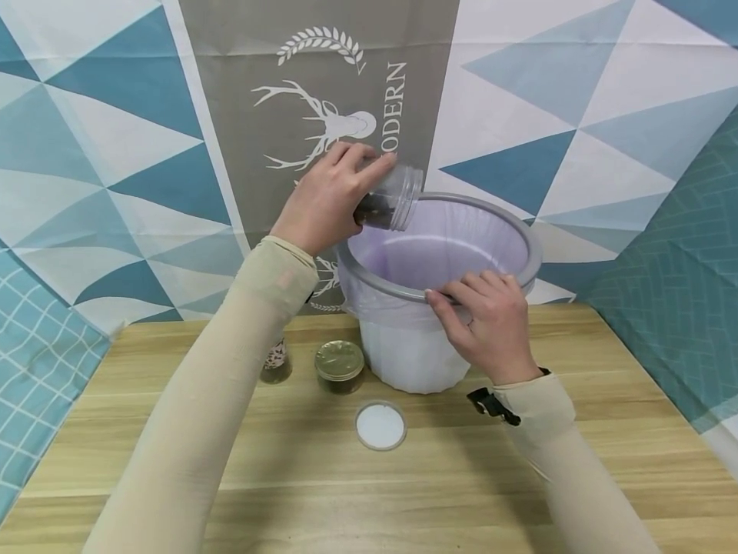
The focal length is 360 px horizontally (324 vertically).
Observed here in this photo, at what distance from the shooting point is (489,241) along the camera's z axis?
56.0cm

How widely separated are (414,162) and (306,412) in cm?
47.0

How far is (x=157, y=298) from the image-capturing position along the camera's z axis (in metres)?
0.68

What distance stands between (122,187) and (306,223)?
0.35 m

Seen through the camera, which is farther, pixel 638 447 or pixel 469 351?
pixel 638 447

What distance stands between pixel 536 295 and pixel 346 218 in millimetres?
574

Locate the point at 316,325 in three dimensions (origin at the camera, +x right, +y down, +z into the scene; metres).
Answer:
(-0.108, 0.112, 0.730)

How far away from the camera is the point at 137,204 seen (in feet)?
1.68

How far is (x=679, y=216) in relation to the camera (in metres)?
0.59

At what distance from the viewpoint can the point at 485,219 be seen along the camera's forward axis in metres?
0.56

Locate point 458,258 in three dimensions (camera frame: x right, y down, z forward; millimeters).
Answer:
(148, -33, 609)

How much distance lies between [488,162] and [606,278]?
1.274ft

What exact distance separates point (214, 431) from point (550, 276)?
748 mm

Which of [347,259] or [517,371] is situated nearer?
[517,371]

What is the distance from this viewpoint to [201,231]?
0.55 meters

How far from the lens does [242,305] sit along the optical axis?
0.30 m

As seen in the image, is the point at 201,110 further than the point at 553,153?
No

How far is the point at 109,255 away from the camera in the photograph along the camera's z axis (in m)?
0.57

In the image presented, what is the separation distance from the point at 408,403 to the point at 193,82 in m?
0.59

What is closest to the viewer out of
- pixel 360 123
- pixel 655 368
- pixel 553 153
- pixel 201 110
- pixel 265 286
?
pixel 265 286

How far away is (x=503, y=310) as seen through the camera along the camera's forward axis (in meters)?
0.36

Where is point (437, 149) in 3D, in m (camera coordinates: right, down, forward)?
(0.101, -0.210, 0.537)

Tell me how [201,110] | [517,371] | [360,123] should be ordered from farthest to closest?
[360,123] → [201,110] → [517,371]
